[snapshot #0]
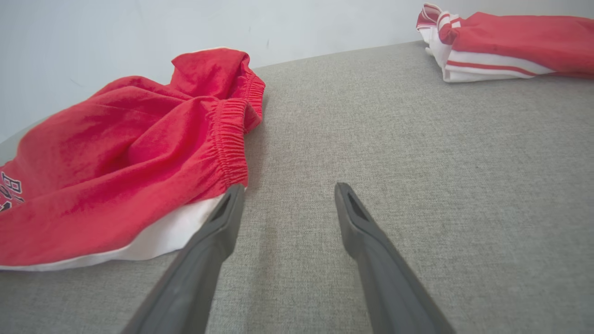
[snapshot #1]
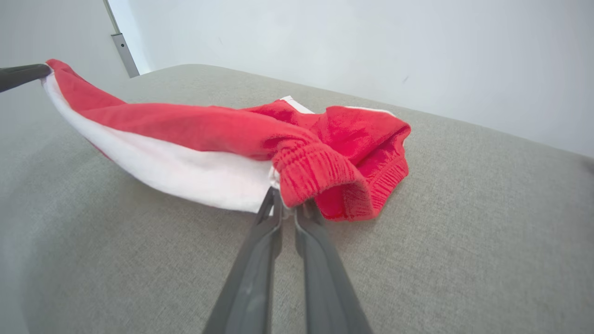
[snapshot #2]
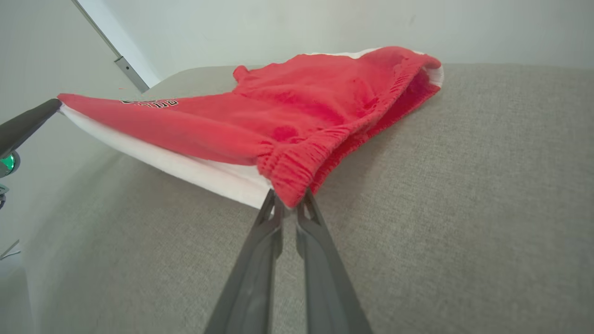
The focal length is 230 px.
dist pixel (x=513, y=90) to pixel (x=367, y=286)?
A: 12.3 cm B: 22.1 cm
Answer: B
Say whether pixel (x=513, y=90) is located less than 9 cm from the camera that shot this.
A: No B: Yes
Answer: A
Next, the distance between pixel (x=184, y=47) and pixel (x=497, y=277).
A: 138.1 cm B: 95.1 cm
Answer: B
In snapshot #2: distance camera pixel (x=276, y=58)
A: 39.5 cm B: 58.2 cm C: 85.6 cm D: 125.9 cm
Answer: B
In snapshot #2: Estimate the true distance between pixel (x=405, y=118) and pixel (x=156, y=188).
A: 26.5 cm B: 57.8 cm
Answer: A
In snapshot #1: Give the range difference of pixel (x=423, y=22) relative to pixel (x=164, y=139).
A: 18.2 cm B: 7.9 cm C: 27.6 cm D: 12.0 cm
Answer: C
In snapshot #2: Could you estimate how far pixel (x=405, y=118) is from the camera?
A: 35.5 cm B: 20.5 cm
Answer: B
